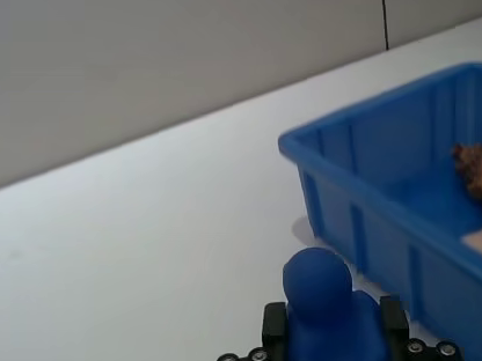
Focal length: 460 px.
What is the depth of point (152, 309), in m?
0.267
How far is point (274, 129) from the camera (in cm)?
47.3
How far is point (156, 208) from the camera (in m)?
0.365
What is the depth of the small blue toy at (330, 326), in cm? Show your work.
True size ≈ 3.4 cm
Endpoints: (289, 329), (380, 324)
Size in pixels = √((380 - 289)² + (329 - 324)²) = 91 px
Distance from the camera = focal length · true size / size in pixels = 460 · 3.4 / 91 = 17.2 cm
